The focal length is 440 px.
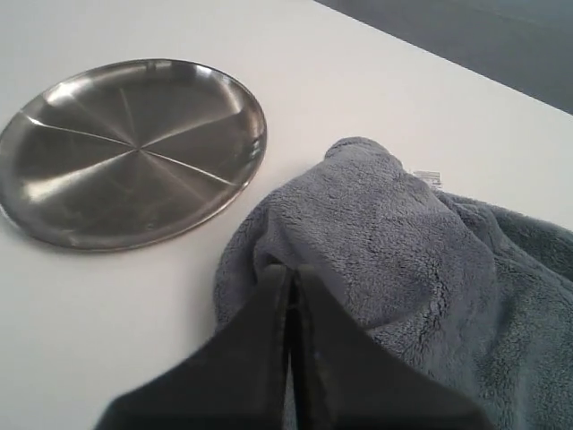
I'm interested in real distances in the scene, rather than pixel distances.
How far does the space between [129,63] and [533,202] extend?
462 mm

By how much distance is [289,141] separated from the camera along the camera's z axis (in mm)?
466

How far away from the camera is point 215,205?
0.405 metres

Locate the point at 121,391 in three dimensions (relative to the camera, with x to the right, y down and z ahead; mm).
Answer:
(-114, 135, 310)

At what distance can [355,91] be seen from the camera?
0.517 metres

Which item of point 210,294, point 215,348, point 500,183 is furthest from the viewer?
point 500,183

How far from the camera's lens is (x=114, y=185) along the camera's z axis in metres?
0.424

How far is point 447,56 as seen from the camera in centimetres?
101.4

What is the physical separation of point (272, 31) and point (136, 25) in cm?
18.4

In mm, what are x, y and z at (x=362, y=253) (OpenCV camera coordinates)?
(46, 34, 266)

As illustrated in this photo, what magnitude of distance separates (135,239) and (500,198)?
33.7 centimetres

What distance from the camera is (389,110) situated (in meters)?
0.497

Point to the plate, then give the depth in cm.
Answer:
(125,148), 45.5 cm

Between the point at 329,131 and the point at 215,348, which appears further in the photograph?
the point at 329,131

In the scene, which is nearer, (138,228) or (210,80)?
(138,228)

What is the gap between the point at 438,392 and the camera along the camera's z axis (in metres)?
0.060

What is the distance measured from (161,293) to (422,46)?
909 millimetres

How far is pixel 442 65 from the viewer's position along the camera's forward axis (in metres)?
0.550
